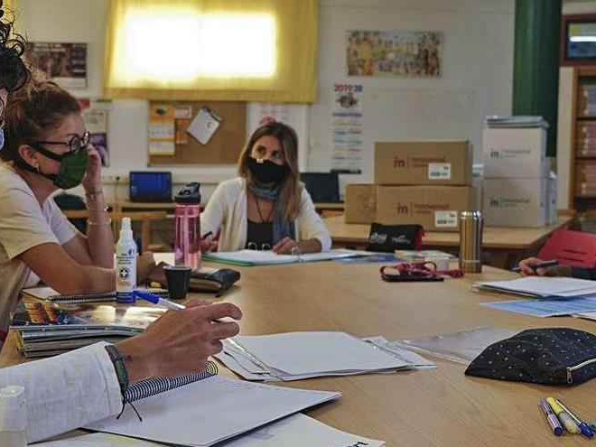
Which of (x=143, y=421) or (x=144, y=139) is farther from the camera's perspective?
(x=144, y=139)

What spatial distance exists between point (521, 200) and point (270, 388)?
3.73 m

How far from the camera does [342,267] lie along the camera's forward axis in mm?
2801

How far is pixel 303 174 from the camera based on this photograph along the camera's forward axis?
268 inches

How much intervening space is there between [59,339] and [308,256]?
1.68 m

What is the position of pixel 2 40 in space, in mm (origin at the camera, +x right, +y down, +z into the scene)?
(-446, -276, 1247)

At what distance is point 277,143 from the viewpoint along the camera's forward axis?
3708 millimetres

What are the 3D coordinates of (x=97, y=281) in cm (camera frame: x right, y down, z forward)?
(-50, 14, 207)

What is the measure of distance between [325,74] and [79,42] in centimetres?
205

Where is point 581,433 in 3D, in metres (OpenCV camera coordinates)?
(0.37, 0.28, 1.12)

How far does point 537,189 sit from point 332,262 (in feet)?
7.14

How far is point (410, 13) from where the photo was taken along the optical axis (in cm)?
717

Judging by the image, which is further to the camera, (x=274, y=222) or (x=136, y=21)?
(x=136, y=21)

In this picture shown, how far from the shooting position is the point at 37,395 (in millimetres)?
1045

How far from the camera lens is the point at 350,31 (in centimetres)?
710

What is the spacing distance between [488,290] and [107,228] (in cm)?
117

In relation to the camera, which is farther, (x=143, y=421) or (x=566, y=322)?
(x=566, y=322)

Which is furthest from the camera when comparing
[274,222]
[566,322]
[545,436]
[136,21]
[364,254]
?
[136,21]

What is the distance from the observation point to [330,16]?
7072mm

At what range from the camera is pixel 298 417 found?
3.78ft

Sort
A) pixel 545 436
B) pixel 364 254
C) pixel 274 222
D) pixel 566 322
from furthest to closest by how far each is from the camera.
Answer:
pixel 274 222, pixel 364 254, pixel 566 322, pixel 545 436

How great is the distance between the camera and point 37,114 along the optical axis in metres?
2.27

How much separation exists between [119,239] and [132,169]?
15.9 ft
